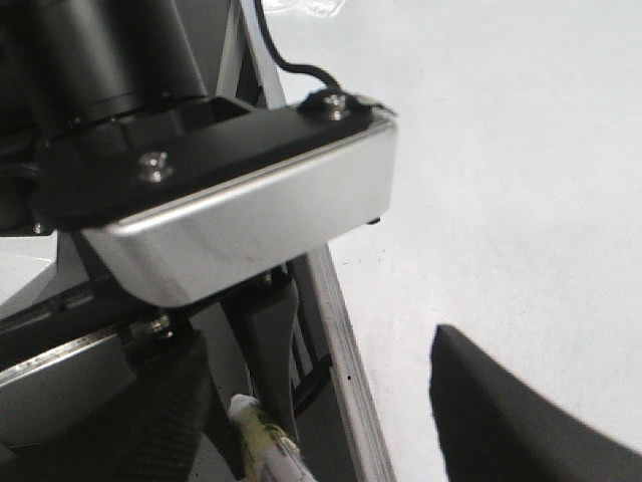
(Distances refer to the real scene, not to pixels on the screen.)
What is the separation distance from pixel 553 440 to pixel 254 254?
0.212 ft

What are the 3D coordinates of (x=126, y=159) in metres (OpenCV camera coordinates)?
(-0.044, -0.016, 0.109)

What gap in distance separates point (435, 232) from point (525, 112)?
0.105m

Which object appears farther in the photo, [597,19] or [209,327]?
[597,19]

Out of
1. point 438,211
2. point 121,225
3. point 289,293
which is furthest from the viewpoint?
point 438,211

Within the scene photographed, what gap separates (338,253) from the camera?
0.384 meters

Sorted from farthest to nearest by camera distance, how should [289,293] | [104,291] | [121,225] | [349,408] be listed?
[349,408], [289,293], [104,291], [121,225]

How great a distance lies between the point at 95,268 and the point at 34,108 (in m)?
0.054

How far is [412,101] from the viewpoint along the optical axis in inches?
15.91

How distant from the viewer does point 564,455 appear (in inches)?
2.56

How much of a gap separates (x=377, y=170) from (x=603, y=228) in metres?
0.246

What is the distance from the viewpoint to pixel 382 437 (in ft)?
1.021

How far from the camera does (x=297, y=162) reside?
0.097m

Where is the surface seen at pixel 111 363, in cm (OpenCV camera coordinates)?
(-6.7, 4.2, 15.6)

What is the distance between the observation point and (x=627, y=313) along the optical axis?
10.73 inches

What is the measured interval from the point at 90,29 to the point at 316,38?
38.6cm

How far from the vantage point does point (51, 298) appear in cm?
16.0

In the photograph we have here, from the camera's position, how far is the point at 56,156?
0.506ft

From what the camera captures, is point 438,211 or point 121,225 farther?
point 438,211

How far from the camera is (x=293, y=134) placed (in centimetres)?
10.3

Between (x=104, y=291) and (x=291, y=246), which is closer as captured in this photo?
(x=291, y=246)

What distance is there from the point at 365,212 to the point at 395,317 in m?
0.243

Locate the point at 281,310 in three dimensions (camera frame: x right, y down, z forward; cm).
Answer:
(-1.6, 3.0, 18.3)
